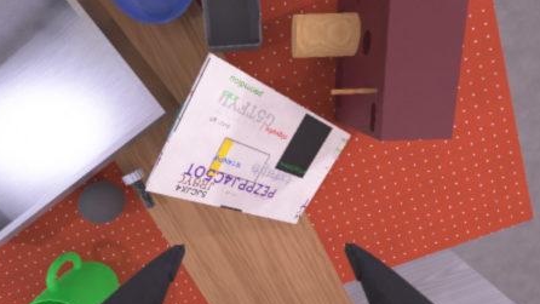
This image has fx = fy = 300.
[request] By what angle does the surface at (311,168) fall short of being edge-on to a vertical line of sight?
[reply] 60 deg
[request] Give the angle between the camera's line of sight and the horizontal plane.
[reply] 77 deg
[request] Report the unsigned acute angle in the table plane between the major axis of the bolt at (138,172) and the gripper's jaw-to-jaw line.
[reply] 66 deg
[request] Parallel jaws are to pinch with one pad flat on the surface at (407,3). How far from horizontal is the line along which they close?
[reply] 90 deg
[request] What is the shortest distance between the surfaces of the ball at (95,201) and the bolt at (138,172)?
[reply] 10mm
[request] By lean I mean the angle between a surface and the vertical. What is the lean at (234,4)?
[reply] 90 deg
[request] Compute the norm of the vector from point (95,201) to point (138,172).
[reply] 62mm
